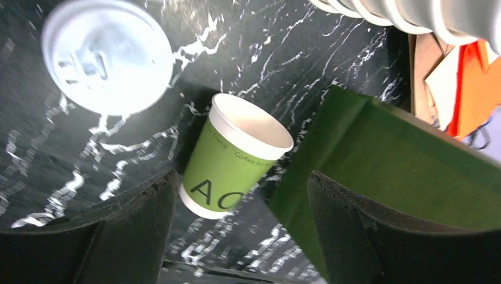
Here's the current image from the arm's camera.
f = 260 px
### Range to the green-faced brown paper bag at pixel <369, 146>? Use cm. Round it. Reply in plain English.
From the lens, the green-faced brown paper bag at pixel <369, 146> is about 27 cm away.

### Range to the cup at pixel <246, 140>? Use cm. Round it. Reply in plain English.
From the lens, the cup at pixel <246, 140> is about 21 cm away.

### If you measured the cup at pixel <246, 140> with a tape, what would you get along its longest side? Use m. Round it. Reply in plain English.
Based on the photo, the length of the cup at pixel <246, 140> is estimated at 0.12 m.

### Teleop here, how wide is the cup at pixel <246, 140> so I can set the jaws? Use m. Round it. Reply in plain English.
The estimated width of the cup at pixel <246, 140> is 0.07 m.

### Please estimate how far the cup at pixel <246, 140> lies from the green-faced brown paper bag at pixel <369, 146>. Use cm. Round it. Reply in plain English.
The cup at pixel <246, 140> and the green-faced brown paper bag at pixel <369, 146> are 15 cm apart.

